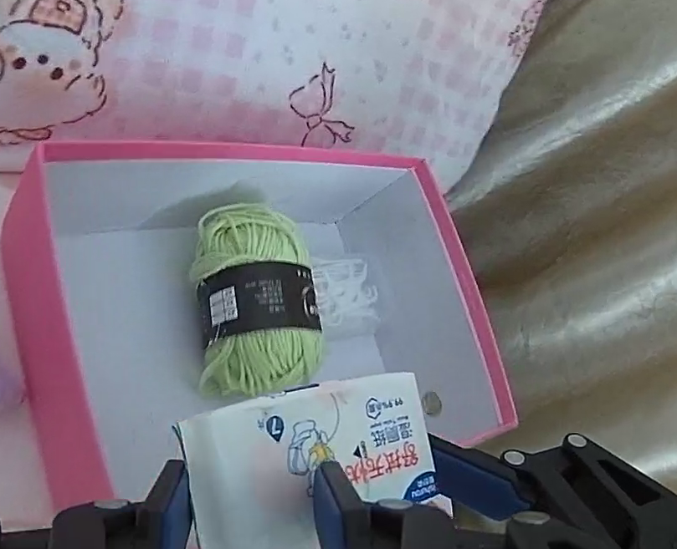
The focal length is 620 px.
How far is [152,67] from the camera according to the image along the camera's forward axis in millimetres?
369

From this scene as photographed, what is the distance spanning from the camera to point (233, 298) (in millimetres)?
367

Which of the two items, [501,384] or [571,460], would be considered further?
[501,384]

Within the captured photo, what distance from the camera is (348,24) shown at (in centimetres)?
43.5

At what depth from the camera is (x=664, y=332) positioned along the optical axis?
0.61 metres

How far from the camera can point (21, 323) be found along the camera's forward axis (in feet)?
1.02

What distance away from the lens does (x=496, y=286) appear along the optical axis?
80.0 cm

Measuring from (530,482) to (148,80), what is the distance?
32.2cm

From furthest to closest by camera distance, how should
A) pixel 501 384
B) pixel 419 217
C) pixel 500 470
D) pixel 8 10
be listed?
1. pixel 419 217
2. pixel 501 384
3. pixel 8 10
4. pixel 500 470

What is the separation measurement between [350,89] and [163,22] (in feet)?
0.52

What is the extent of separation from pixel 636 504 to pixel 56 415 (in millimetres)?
255

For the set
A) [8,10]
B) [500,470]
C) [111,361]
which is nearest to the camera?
[500,470]

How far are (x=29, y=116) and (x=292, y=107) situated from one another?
0.18 m

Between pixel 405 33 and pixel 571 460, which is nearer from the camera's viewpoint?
pixel 571 460

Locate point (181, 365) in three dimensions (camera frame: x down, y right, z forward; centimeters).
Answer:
(5.8, -10.0, 39.0)

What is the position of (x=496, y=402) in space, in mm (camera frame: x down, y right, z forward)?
(87, 112, 422)

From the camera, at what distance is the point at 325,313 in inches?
17.77

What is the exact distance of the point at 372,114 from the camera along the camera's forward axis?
19.23 inches

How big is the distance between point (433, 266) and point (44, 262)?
0.927 ft

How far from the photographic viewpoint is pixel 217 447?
14.4 cm

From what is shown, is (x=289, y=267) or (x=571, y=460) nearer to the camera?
(x=571, y=460)

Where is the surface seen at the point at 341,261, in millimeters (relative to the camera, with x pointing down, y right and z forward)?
(-10, 2, 482)

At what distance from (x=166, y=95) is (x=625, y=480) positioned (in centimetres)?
34.1
